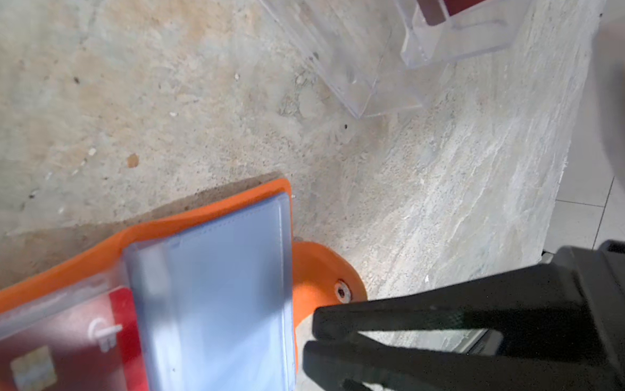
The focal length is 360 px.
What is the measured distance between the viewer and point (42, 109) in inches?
3.11

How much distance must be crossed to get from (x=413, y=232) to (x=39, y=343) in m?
0.23

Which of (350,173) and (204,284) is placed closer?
(204,284)

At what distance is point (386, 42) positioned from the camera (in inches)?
7.63

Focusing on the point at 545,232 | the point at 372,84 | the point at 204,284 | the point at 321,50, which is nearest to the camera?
the point at 204,284

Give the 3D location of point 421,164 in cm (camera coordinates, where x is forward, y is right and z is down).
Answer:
(25.0, 6.6, -1.7)

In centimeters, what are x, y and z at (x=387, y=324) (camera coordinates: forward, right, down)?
(13.1, 2.5, 4.3)

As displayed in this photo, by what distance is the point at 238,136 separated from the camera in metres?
0.13

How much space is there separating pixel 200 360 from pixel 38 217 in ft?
0.24

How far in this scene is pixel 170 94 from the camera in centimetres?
10.6

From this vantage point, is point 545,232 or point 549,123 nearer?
point 549,123

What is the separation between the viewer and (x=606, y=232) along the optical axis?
2.072 feet

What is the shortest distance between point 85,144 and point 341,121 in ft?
0.38

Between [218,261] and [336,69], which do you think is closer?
[218,261]

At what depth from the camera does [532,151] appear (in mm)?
447

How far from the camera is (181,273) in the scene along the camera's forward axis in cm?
11.1

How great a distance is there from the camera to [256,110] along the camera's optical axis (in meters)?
0.14

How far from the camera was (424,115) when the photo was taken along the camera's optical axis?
0.24 m

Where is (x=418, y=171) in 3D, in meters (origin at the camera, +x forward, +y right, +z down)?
(0.250, 0.064, -0.013)

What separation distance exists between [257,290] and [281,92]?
0.243 feet

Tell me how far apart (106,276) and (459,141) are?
26.1cm

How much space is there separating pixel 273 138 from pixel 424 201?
15.3 cm

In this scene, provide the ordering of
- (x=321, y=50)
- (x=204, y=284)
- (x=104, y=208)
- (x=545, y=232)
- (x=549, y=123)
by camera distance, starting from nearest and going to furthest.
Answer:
(x=104, y=208) < (x=204, y=284) < (x=321, y=50) < (x=549, y=123) < (x=545, y=232)
